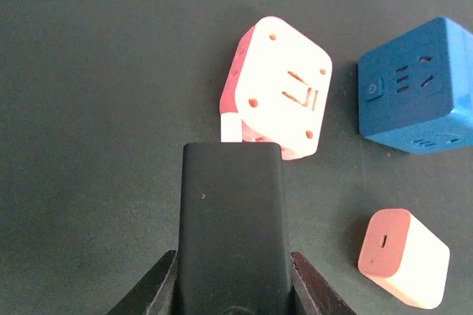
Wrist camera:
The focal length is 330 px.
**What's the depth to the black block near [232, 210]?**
8.2 cm.

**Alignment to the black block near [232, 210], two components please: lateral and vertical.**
Left: 0.1 cm, up: 2.3 cm.

